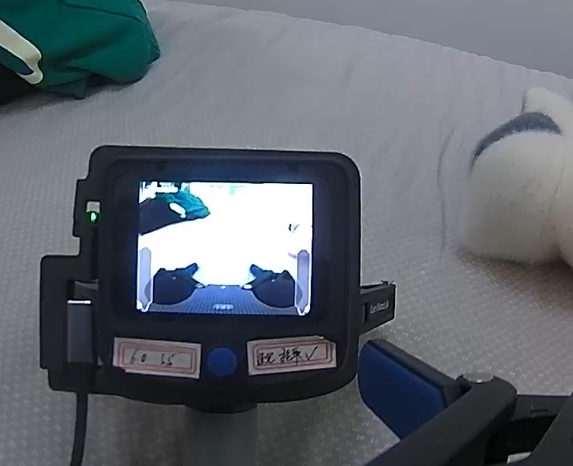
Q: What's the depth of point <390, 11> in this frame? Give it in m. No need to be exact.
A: About 1.64 m.
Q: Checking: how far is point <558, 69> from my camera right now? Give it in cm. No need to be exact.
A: About 152 cm.
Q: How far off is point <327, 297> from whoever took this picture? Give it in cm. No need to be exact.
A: About 19 cm.
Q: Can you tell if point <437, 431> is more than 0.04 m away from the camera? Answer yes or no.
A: Yes.
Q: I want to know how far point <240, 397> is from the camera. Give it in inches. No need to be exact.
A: About 7 in.
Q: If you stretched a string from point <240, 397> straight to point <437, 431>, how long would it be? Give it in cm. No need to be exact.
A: About 11 cm.
